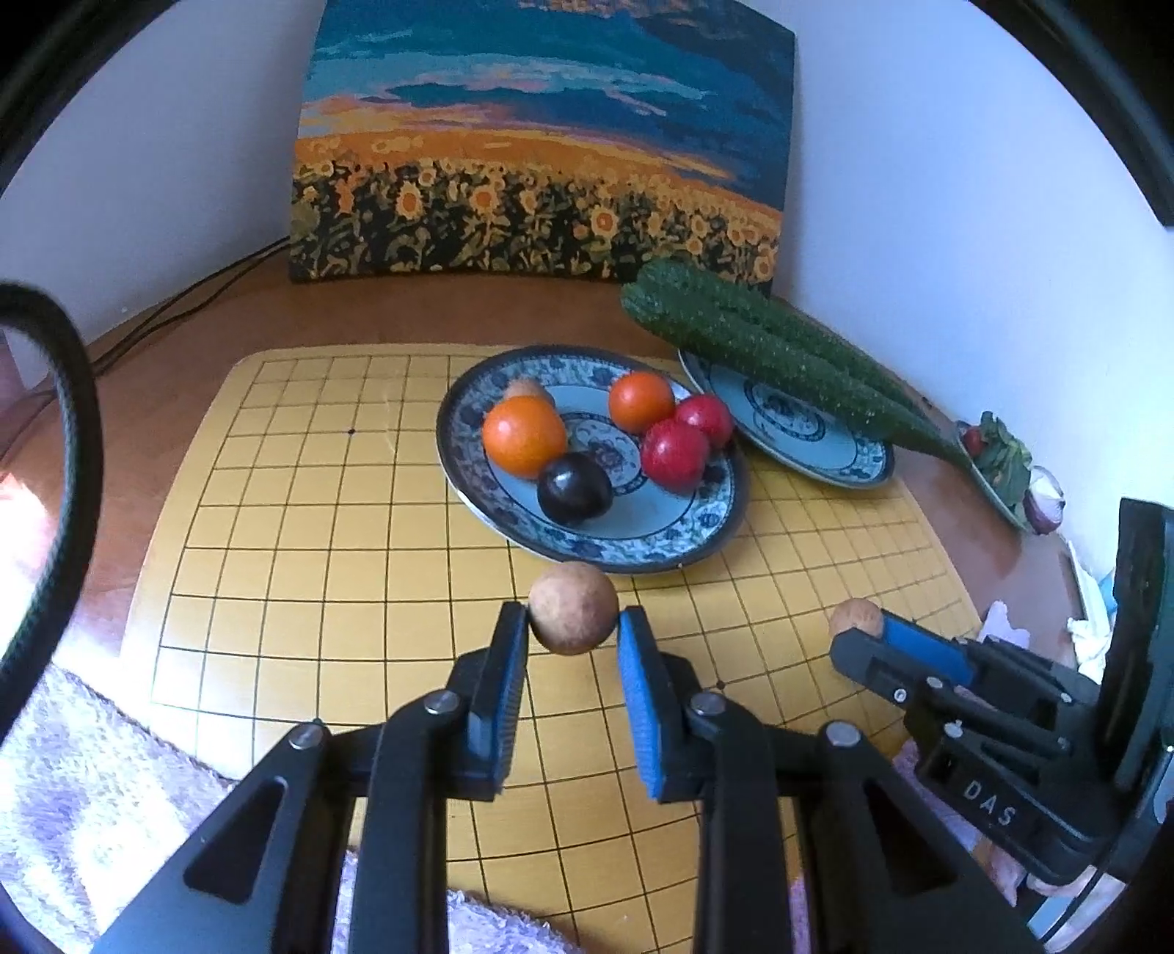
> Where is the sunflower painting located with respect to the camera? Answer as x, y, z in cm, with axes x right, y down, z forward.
(-1.4, -31.2, 29.3)
